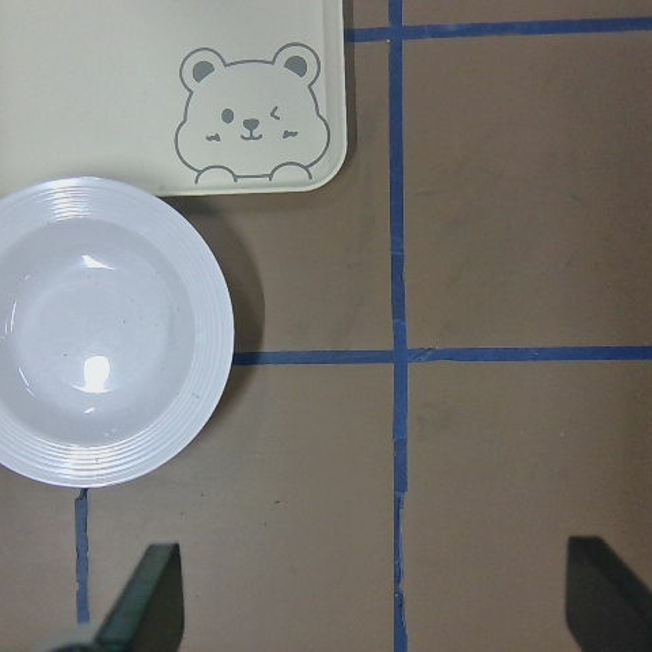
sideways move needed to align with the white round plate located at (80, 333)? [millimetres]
left by 197

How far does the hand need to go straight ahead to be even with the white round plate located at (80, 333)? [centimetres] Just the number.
32.0

